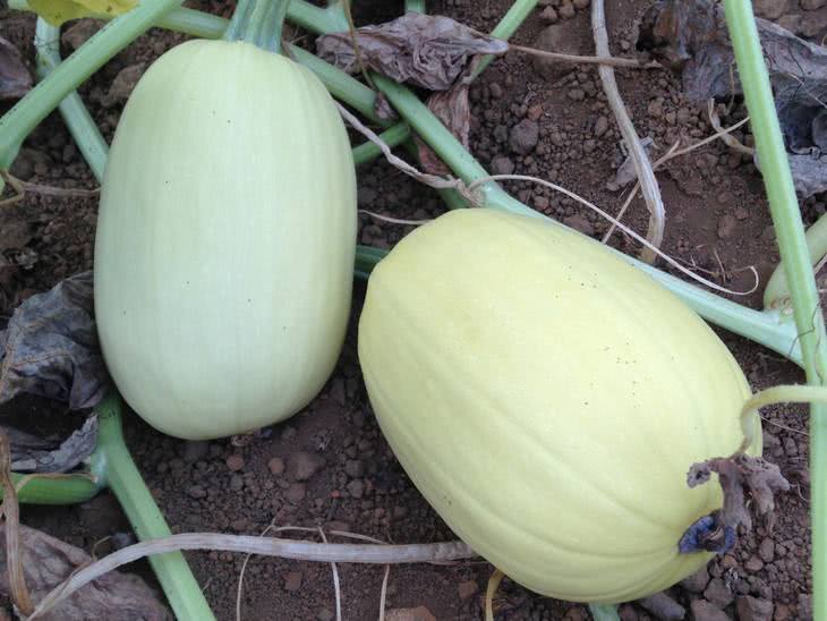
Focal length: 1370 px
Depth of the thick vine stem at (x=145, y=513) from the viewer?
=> 0.812 metres.
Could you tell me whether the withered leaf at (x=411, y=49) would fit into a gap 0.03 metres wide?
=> No.
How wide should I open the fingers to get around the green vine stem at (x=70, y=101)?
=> 0.015 metres.
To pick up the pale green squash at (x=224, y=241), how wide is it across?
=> 0.144 metres.
